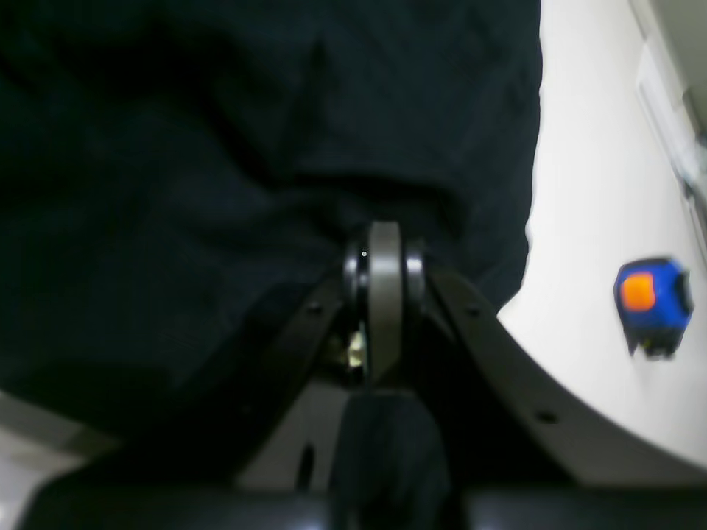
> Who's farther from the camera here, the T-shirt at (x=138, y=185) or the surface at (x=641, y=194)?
The surface at (x=641, y=194)
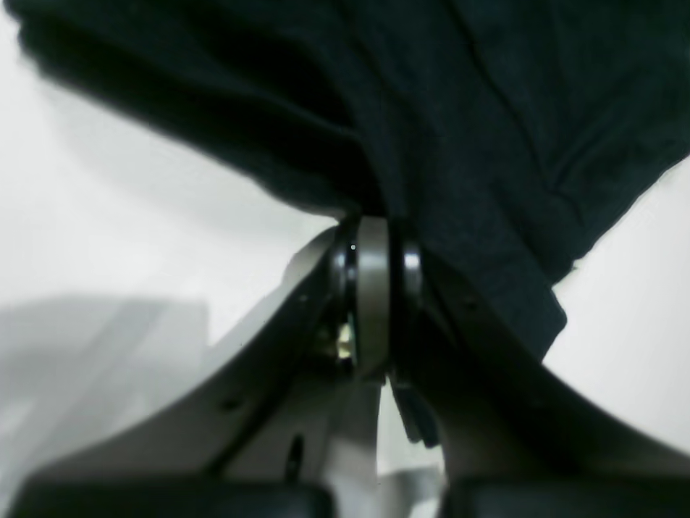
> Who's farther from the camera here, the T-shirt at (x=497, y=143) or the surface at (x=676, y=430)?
The surface at (x=676, y=430)
